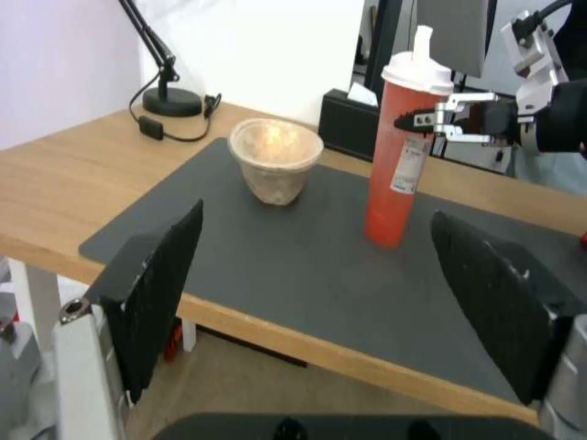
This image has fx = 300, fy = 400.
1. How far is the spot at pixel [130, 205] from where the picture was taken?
About 41.0 cm from the camera.
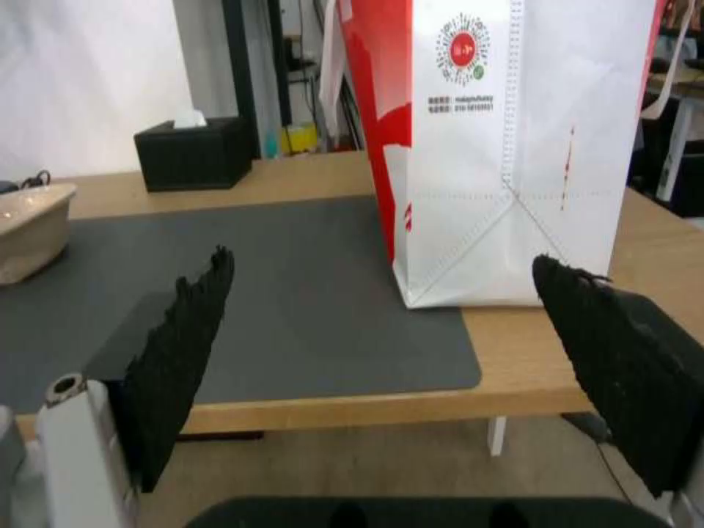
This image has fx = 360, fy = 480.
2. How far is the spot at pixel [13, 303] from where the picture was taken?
About 47.5 cm from the camera.
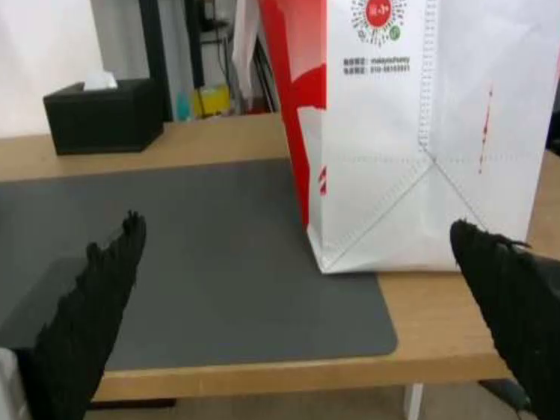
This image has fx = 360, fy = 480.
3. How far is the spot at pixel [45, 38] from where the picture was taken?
About 86.0 cm from the camera.
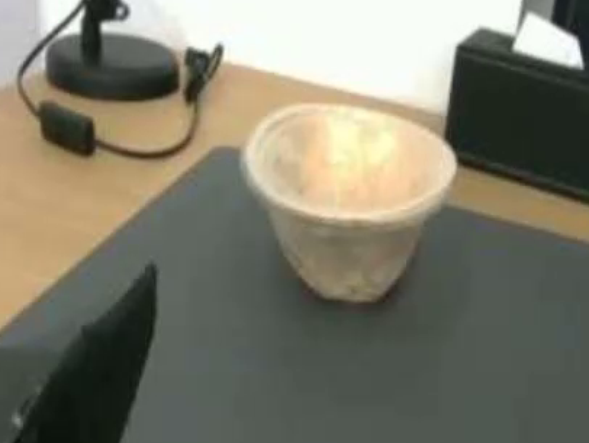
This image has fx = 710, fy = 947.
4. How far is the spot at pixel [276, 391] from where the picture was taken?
About 41.5 cm from the camera.
